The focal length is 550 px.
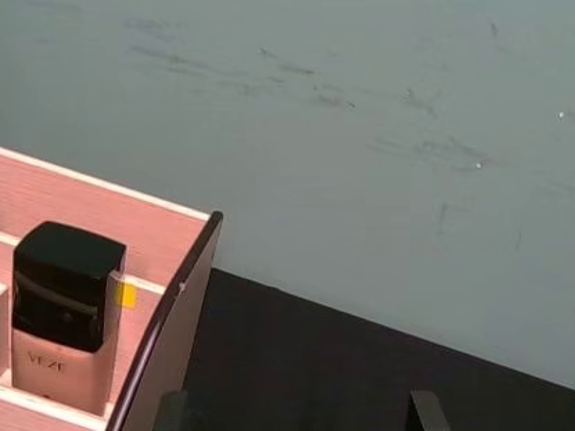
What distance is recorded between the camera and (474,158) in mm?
407

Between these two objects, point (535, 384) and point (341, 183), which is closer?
point (341, 183)

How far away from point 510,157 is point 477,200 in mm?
40

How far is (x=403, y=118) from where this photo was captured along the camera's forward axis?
15.80 inches

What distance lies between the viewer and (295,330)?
1.412ft

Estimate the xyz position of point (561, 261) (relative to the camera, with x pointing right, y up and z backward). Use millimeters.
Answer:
(216, -36, -433)

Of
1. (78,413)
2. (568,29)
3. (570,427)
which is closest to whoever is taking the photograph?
(78,413)

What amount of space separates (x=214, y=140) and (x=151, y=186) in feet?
0.239

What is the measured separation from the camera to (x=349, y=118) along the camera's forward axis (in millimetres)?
408

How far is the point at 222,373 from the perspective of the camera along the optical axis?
1.215 ft

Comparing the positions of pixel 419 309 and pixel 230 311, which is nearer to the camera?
pixel 230 311

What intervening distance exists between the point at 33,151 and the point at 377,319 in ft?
1.102

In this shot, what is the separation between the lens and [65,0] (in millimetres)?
404

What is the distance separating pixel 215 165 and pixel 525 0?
0.815 feet

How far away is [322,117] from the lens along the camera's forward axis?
0.411 metres

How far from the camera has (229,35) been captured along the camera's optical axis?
1.294ft

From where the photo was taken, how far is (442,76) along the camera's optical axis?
0.383 m

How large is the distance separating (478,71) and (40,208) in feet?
0.961

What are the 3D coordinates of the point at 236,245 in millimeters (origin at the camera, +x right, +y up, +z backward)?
(-45, -27, -477)

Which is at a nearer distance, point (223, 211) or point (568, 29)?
point (568, 29)

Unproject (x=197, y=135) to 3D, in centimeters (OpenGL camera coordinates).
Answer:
(-7.2, 6.4, -43.5)

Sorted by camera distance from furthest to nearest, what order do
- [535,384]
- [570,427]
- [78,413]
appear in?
[535,384], [570,427], [78,413]

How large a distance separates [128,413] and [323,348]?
0.246 metres
